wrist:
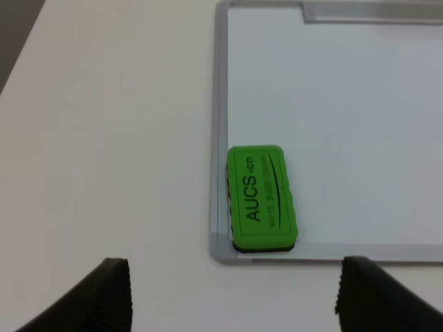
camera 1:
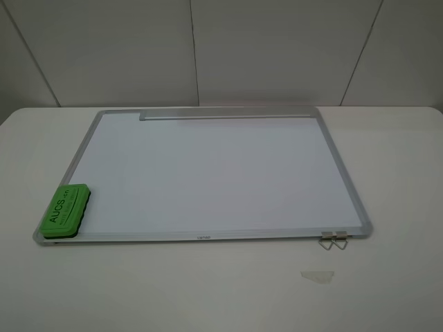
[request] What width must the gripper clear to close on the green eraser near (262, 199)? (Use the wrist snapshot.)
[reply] ~5.9 cm
